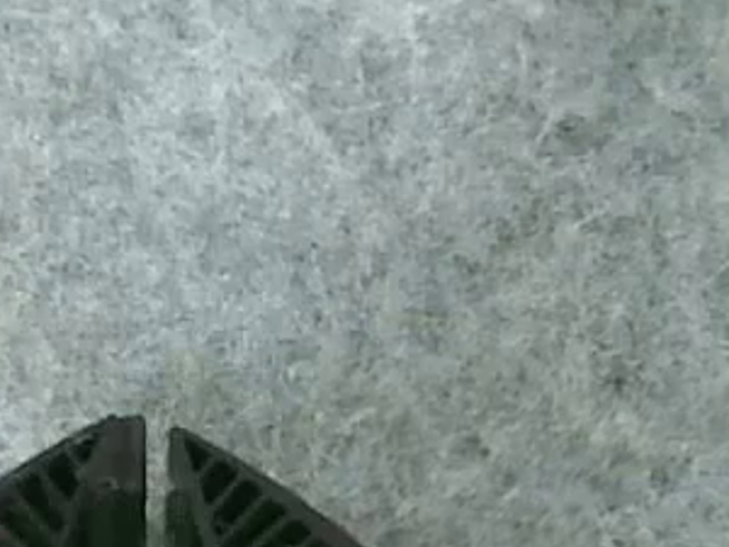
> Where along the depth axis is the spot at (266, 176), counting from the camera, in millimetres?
~142 millimetres
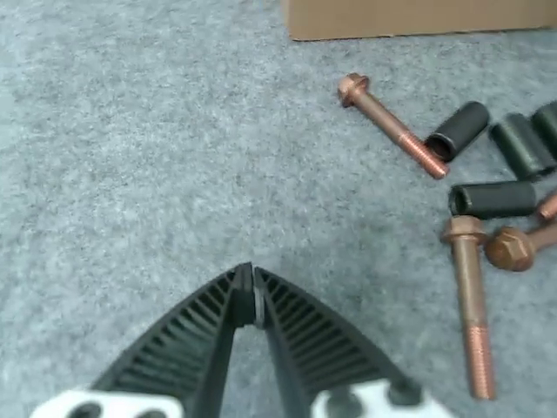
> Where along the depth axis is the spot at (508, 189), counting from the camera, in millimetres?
~184 millimetres
